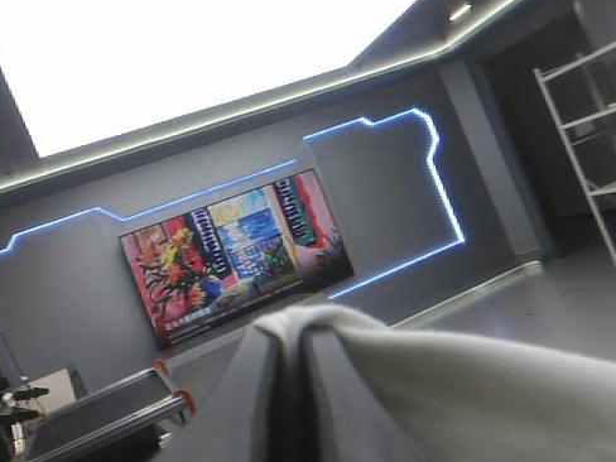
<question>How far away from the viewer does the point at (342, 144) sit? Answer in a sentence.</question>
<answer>The estimated depth of the point at (342, 144) from the camera is 4.60 metres.</answer>
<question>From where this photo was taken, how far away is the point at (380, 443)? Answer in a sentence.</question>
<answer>The point at (380, 443) has a depth from the camera of 0.08 metres.</answer>
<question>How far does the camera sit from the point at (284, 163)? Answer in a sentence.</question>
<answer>The camera is separated from the point at (284, 163) by 4.39 metres.</answer>
